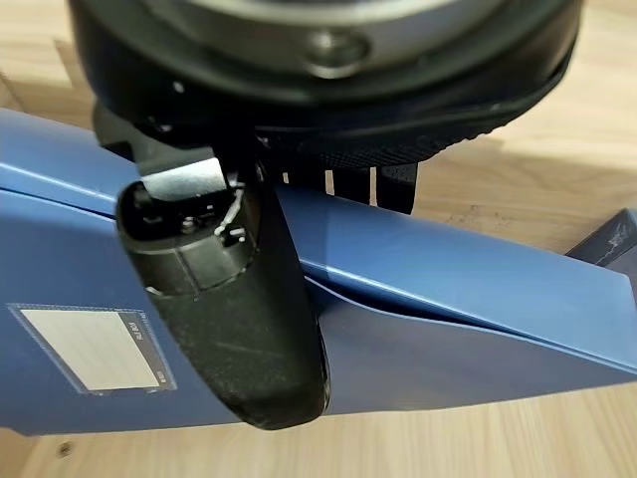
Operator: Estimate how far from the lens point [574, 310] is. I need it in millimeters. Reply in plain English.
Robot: Looking through the camera, point [574, 310] is about 94 mm away.
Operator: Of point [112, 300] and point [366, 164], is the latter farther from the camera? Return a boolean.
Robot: false
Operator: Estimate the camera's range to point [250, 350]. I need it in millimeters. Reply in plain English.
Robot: The distance from the camera to point [250, 350] comes out to 68 mm.
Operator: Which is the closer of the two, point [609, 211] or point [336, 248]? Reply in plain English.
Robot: Checking point [609, 211] against point [336, 248], the one with less depth is point [336, 248].
